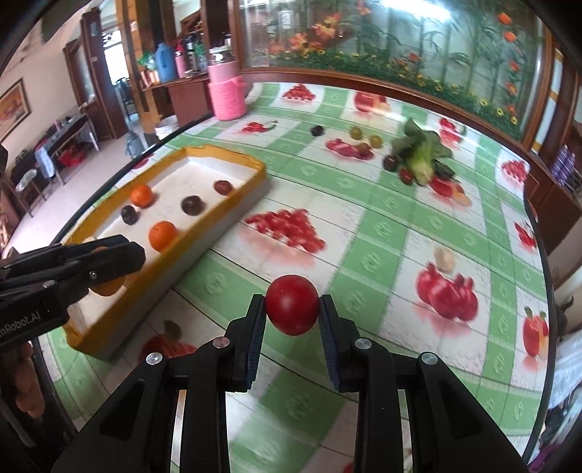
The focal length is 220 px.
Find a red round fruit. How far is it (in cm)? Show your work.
Position in the image: (291, 305)
Edges: (292, 274), (292, 336)
Size in the image = 336 - 274 = 62 px
True size ~ 3.2 cm
Distance from the camera = focal length * true size / size in the image = 220 * 3.2 / 62 = 11.4 cm
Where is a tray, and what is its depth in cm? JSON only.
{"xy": [254, 189], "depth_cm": 24.8}
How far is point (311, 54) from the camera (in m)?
0.91
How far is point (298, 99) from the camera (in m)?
0.48
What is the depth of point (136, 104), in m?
1.57
